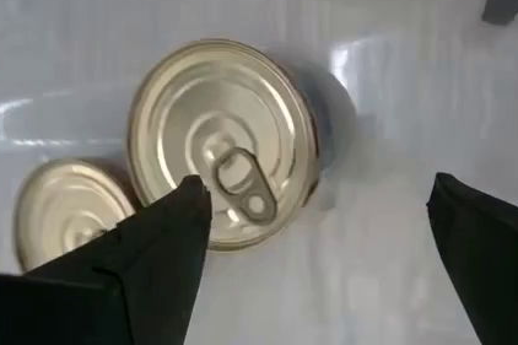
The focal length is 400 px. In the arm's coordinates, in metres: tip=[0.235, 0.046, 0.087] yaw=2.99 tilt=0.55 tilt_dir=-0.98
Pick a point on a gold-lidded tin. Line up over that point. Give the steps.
Gold-lidded tin: at (220, 106)
Spot straight below the gripper: (372, 176)
Error right in the picture ≈ -0.053 m
Error up in the picture ≈ 0.030 m
Picture right, in the arm's axes = (cos(yaw), sin(yaw)) = (cos(2.99), sin(2.99)) = (-0.989, 0.151)
Picture up, in the arm's axes = (-sin(yaw), cos(yaw)) = (-0.151, -0.989)
Move = error right · picture right + error up · picture up = -0.053 · (-0.989, 0.151) + 0.030 · (-0.151, -0.989) = (0.048, -0.038) m
Goal = tip + move = (0.235, 0.046) + (0.048, -0.038) = (0.283, 0.008) m
Distance to move = √(0.048² + (-0.038)²) = 0.061 m
Lined up before the move (within 0.02 m)? 0.061 ≥ 0.02, so no
